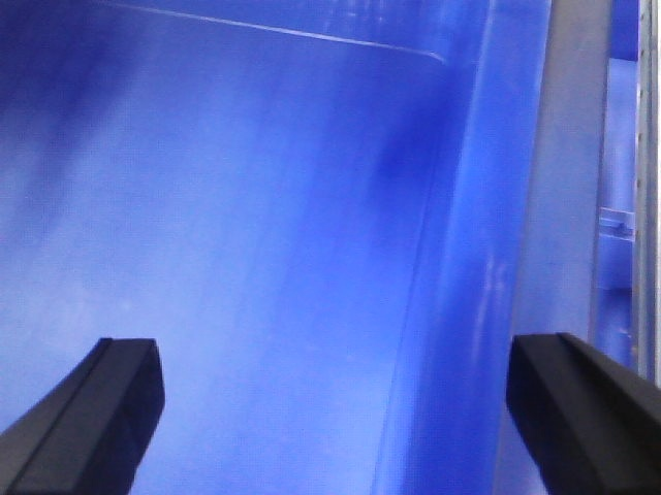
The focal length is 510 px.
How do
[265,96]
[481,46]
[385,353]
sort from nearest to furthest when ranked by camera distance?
1. [481,46]
2. [385,353]
3. [265,96]

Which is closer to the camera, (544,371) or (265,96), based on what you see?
(544,371)

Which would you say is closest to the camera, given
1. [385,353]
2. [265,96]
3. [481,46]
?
[481,46]

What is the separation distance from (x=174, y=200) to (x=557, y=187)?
7.25 inches

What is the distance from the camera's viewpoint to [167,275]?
0.841 feet

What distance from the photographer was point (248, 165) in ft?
0.92

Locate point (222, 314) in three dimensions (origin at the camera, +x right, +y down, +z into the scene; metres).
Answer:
(-0.052, 0.041, 0.249)

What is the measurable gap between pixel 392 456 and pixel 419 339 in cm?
5.4

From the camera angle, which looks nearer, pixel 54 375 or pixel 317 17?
pixel 54 375

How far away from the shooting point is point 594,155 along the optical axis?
22.2 centimetres

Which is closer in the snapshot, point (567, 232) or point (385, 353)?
point (567, 232)

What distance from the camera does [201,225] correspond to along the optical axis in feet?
0.87

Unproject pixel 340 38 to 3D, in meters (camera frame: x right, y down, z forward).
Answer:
(0.007, -0.120, 0.316)

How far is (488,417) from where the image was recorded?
0.14 m

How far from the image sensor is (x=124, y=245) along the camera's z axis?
263 mm

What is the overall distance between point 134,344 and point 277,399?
0.14 m

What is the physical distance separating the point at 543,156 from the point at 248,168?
0.15 m

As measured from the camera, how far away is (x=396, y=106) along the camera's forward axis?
11.69 inches

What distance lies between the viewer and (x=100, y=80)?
311 mm

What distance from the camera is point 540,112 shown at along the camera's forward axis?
21.4 cm

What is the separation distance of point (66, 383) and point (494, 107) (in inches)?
6.51

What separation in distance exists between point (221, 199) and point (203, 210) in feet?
0.04

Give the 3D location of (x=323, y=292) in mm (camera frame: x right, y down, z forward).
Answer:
(-3, 31, 254)
